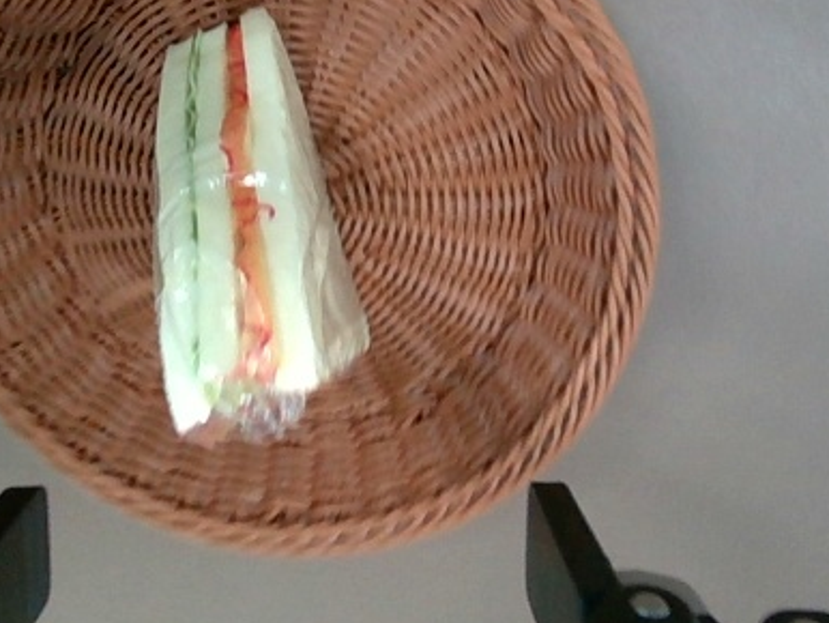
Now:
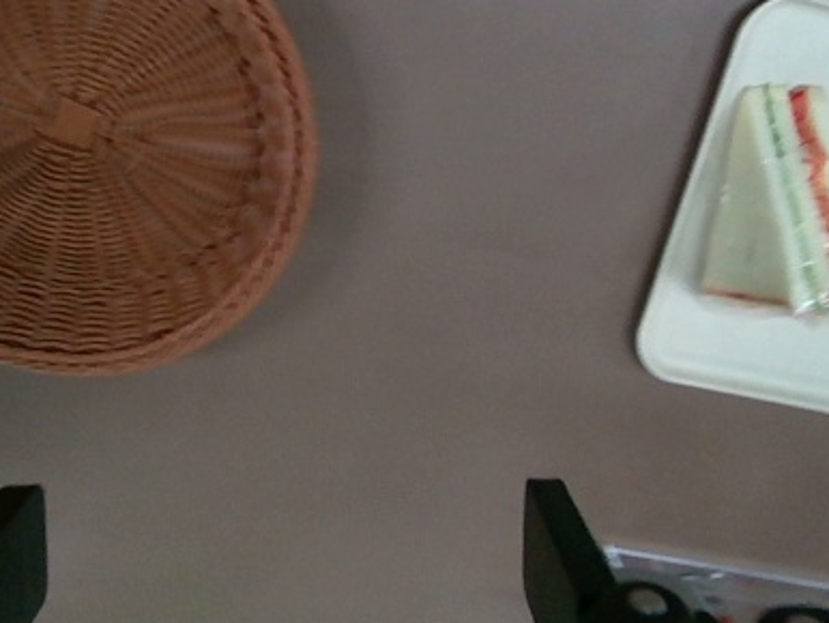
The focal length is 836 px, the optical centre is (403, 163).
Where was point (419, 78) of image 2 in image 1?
[756, 305]
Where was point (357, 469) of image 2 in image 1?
out of view
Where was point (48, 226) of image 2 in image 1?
hidden
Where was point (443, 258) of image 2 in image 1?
[673, 532]
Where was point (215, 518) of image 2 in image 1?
out of view
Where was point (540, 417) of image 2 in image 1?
out of view
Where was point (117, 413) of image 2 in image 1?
[168, 554]
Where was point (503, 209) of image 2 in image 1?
[780, 503]
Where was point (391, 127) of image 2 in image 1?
[689, 352]
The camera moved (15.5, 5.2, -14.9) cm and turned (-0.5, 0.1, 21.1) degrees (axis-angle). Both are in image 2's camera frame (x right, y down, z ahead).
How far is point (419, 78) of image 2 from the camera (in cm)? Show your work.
In image 1: (756, 305)
Lens distortion: small
Without the rotation = (756, 305) rotated by (0.5, -0.1, -21.1) degrees = (780, 162)
Parallax in x = 780 - 419 = 361 px
Pixels from centre = 780 - 403 = 377 px
Depth = (focal length × move right - pixels from centre × move ahead) / parallax = (836 × 15.5 - 377 × (-14.9)) / 361 = (12958 - (-5617.3)) / 361 = 18575.3 / 361 = 51.5 cm
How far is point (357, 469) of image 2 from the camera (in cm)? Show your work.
In image 1: out of view, so can't triangulate
Depth by eye ≈ 58.4 cm
